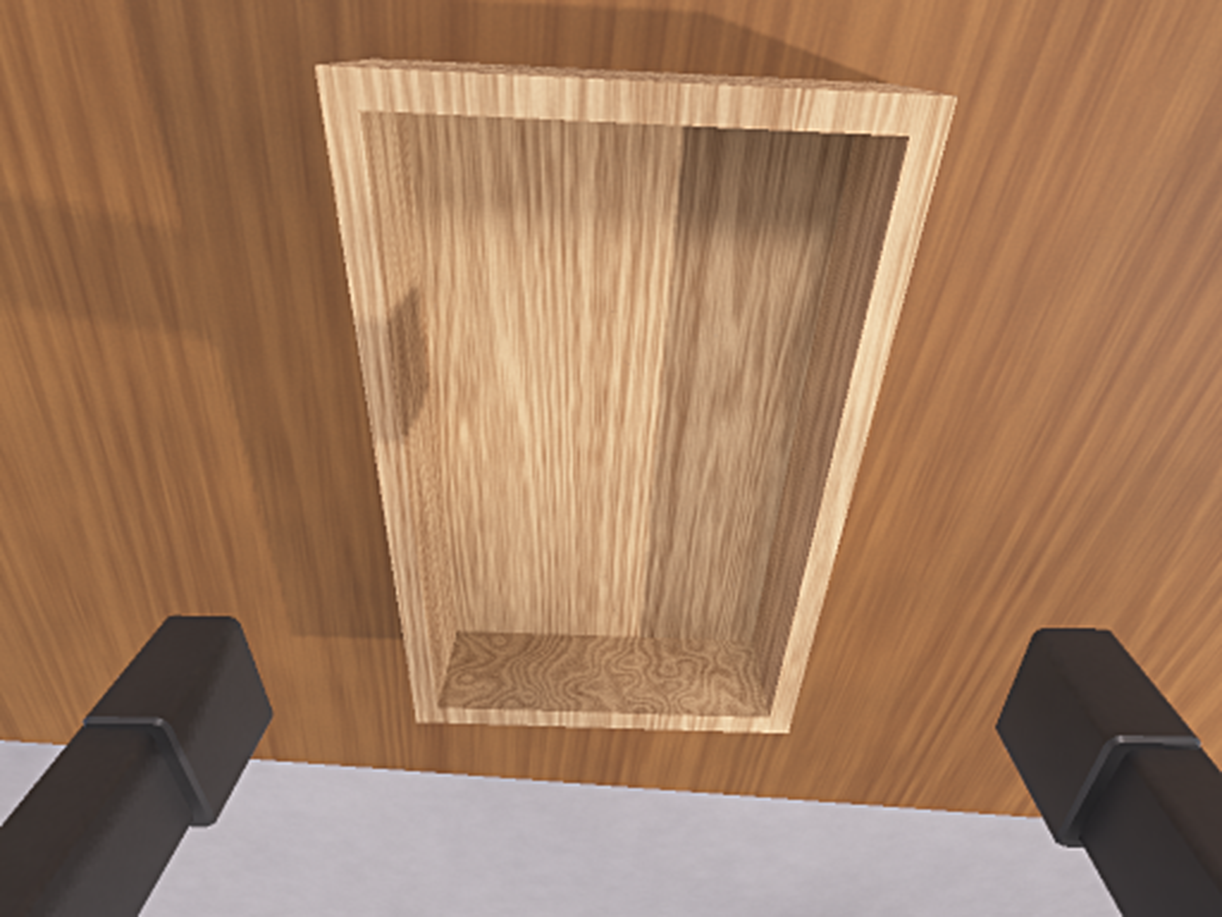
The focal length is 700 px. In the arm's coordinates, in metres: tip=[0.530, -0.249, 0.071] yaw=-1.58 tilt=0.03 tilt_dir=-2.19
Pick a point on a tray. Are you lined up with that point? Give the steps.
Tray: at (619, 371)
Spot straight below the gripper: (623, 408)
Offset right in the image ≈ -0.001 m
Offset up in the image ≈ 0.010 m
Image right, in the arm's axes = (cos(yaw), sin(yaw)) = (cos(-1.58), sin(-1.58)) = (-0.009, -1.000)
Image up, in the arm's axes = (-sin(yaw), cos(yaw)) = (1.000, -0.009)
Move = offset right · image right + offset up · image up = -0.001 · (-0.009, -1.000) + 0.010 · (1.000, -0.009) = (0.010, 0.001) m
New position = tip + move = (0.530, -0.249) + (0.010, 0.001) = (0.540, -0.248) m
Length of the move = √(0.010² + 0.001²) = 0.010 m
Lined up (within 0.02 m)? 0.010 < 0.02, so yes
